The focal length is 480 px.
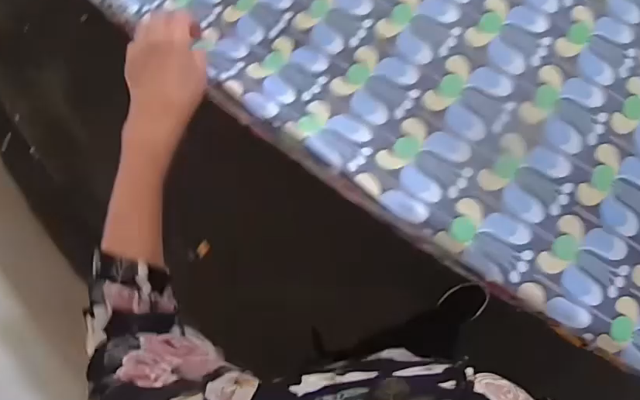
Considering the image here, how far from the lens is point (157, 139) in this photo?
15.17 inches

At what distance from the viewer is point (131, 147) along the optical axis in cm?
38.0

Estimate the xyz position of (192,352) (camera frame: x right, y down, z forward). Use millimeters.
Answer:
(-95, 111, 325)

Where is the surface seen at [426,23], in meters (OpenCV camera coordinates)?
(0.097, -0.164, 0.413)

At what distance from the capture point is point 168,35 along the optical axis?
397mm

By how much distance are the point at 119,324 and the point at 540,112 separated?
39.5 centimetres

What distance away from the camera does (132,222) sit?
376mm

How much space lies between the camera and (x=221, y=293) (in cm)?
149.9

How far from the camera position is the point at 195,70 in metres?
0.403

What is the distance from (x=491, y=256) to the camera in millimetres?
362

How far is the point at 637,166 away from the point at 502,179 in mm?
124

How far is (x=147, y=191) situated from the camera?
381 mm

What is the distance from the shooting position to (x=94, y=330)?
35.1 centimetres

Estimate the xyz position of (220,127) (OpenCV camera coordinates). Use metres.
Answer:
(-0.285, -0.195, 1.320)
